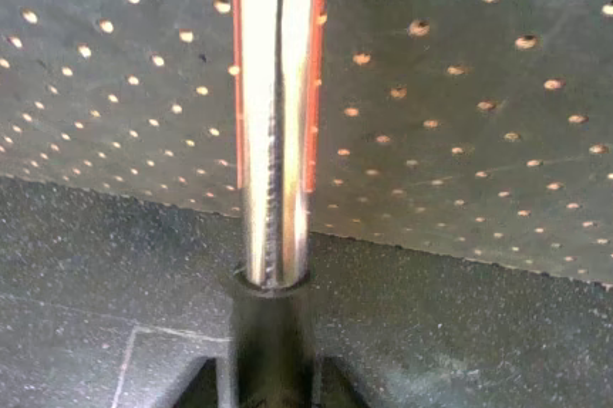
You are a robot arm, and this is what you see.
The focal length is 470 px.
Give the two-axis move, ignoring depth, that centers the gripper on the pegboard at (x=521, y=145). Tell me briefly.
About 8.0 cm to the right and 2.4 cm up.

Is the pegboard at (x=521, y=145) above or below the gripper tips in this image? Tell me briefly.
In the image, the pegboard at (x=521, y=145) is above the gripper tips.

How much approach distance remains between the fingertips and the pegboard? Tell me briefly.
7.2 cm.

